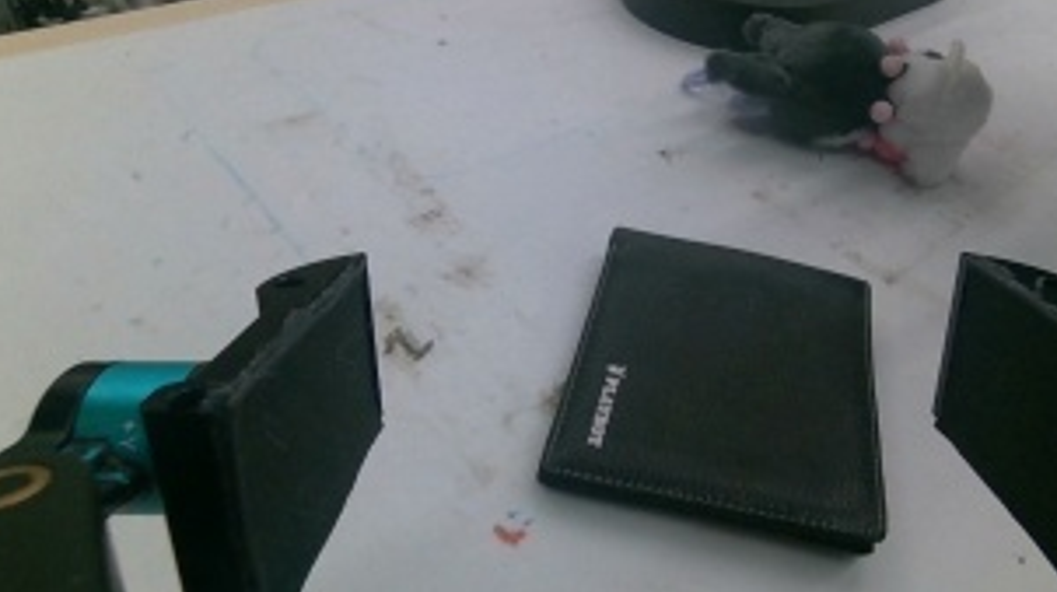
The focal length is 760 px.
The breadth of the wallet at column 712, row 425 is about 9.8 cm.
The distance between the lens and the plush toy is 35.9 cm.
